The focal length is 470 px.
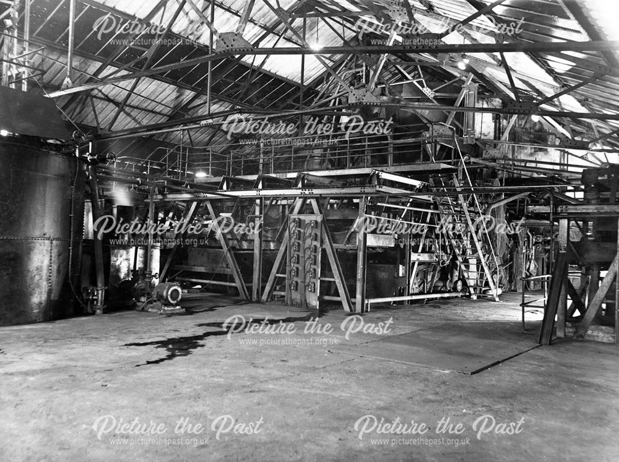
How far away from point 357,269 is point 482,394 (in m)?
6.29

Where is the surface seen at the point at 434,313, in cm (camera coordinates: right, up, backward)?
(323, -215, -1209)

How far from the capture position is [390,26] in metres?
9.59

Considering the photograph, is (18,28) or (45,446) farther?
(18,28)

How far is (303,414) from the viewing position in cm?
458

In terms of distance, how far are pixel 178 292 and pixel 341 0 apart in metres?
10.9

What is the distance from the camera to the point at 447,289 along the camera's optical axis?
1579 cm

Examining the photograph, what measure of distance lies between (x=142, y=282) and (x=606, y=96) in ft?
37.3

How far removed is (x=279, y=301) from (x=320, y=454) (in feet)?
30.0

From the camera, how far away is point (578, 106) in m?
11.8

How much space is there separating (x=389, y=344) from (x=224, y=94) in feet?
54.0

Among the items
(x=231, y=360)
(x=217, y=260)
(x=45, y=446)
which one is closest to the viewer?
(x=45, y=446)

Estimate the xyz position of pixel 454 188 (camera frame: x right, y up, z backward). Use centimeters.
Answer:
(320, 94, -1028)

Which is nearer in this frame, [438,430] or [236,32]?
[438,430]

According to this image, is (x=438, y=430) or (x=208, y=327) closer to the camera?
(x=438, y=430)

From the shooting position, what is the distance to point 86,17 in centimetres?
1548

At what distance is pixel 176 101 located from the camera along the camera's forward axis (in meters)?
21.2

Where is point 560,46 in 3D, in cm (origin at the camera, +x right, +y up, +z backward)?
(305, 224, -566)

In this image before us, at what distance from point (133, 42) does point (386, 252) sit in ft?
36.9

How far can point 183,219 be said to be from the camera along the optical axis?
14.7 m

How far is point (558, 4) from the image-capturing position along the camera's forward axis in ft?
20.1

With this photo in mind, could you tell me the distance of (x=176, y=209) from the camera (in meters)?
15.3

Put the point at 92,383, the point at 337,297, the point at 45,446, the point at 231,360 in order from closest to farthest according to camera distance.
the point at 45,446, the point at 92,383, the point at 231,360, the point at 337,297
